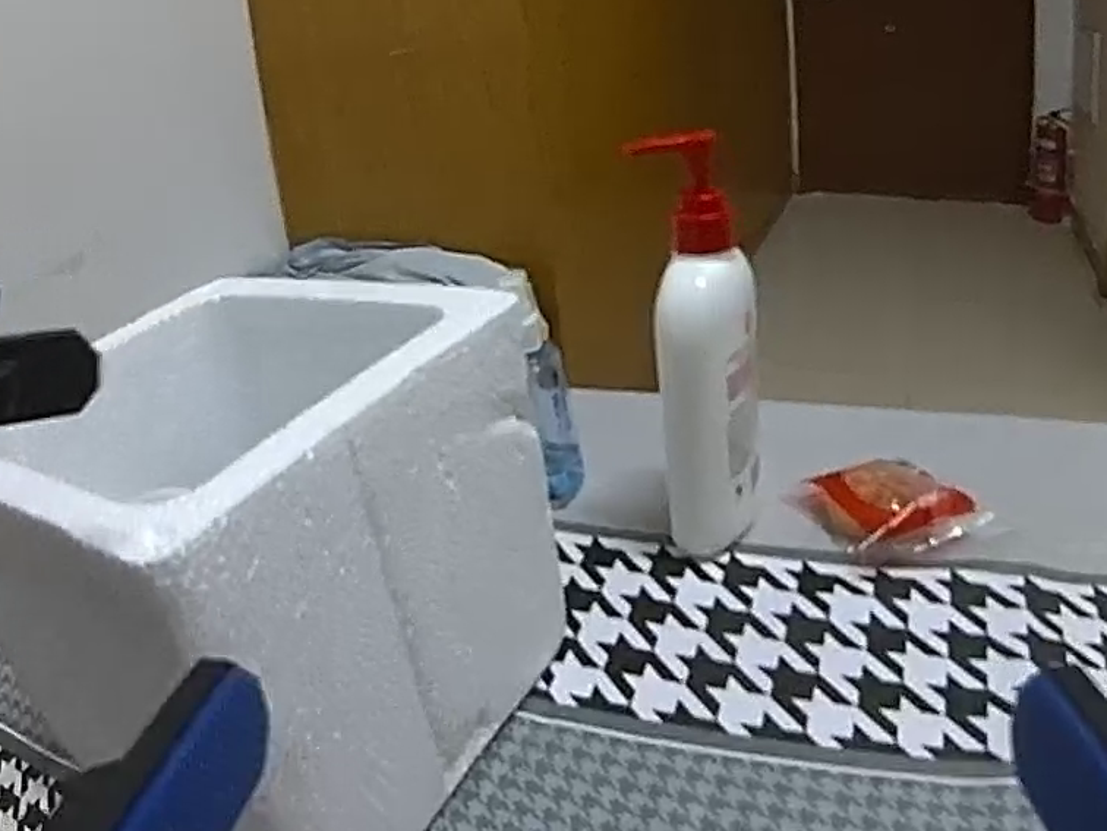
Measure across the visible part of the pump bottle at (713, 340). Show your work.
Physical size ≈ 4.8 cm
Opposite edges: (653, 347), (756, 336)
Size in the image = sqrt((756 - 653)^2 + (347 - 336)^2) = 104 px
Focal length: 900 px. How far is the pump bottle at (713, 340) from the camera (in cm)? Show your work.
Depth = focal length * physical size / size in the image = 900 * 4.8 / 104 = 41.5 cm
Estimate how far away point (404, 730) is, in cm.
27.9
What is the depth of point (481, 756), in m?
0.335
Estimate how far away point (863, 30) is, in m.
3.494
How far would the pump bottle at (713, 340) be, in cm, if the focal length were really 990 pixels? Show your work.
Depth = focal length * physical size / size in the image = 990 * 4.8 / 104 = 45.7 cm
